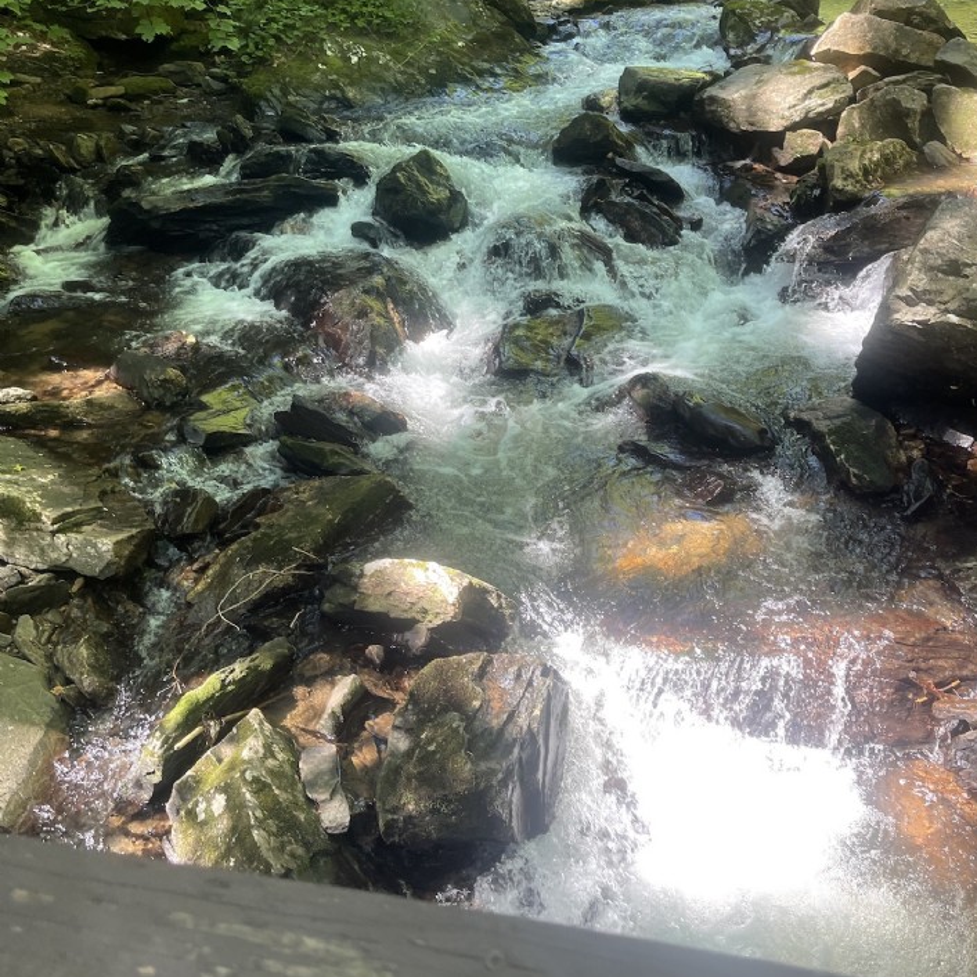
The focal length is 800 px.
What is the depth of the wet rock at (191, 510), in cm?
448.8
